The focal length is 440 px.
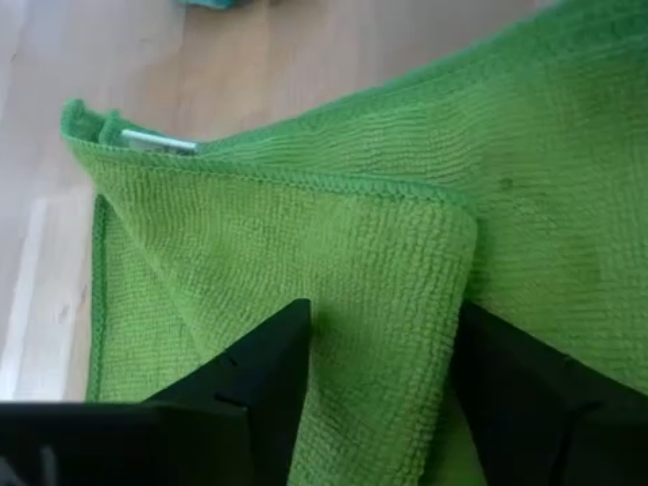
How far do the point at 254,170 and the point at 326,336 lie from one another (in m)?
0.059

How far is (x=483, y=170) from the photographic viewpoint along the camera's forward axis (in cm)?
10.5

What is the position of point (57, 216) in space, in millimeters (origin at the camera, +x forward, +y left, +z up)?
(206, 122, 12)

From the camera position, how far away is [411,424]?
0.093 m

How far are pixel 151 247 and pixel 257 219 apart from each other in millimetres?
43

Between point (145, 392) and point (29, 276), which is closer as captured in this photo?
point (145, 392)

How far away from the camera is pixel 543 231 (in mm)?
95

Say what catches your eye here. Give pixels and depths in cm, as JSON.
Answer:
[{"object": "green towel", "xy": [380, 336], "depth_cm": 10.0}]

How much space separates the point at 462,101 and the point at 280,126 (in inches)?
2.40

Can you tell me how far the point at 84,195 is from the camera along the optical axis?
0.658 ft

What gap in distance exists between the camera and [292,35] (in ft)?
0.549

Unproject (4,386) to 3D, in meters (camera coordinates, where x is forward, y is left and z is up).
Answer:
(0.187, 0.134, -0.060)

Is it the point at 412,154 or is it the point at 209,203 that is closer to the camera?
the point at 412,154

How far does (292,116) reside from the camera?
15.5cm

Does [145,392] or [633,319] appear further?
[145,392]

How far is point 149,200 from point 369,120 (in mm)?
79

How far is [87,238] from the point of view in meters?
0.190

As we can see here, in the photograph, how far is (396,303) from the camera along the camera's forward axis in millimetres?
99
